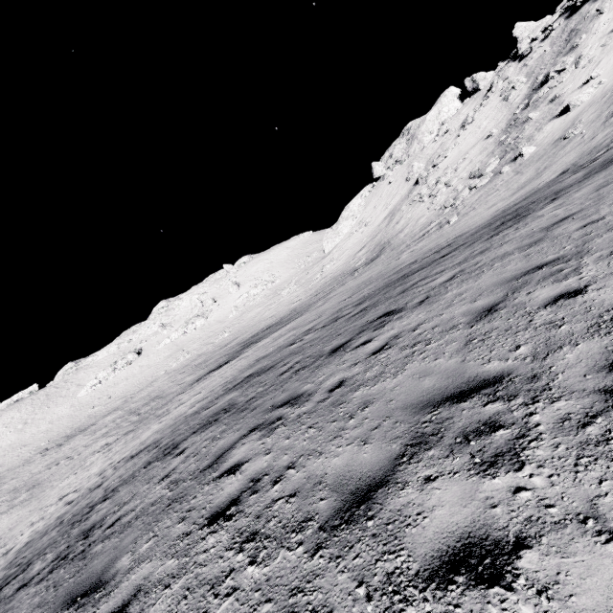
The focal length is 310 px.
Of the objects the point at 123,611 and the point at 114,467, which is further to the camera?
the point at 114,467

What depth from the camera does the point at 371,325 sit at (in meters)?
9.05

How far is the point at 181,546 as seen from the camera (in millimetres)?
3930

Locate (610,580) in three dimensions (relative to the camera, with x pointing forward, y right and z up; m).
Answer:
(1.53, 1.52, -1.37)

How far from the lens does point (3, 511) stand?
27.1m

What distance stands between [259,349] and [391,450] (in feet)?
61.3

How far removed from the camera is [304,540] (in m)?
2.85

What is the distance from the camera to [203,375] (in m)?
28.7

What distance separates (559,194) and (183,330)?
62.8 meters

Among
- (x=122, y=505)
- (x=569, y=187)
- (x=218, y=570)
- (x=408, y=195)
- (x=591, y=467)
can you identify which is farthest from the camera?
(x=408, y=195)

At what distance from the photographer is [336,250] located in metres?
55.1

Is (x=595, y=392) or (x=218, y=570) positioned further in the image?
(x=218, y=570)

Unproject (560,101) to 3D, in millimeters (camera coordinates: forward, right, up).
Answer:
(24297, 20159, 16286)

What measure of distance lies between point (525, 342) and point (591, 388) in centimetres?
126

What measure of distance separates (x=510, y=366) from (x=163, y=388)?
43445 mm

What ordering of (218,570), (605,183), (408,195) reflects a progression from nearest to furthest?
(218,570), (605,183), (408,195)

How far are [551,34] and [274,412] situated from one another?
46401 millimetres

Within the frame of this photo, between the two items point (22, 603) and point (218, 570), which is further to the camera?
point (22, 603)

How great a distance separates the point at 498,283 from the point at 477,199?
2164 centimetres

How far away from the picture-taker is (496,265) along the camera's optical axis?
788 cm

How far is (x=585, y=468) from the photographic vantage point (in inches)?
82.2

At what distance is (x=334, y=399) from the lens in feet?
18.0

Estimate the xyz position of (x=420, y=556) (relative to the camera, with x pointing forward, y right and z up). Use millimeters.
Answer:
(2131, 789, -1735)
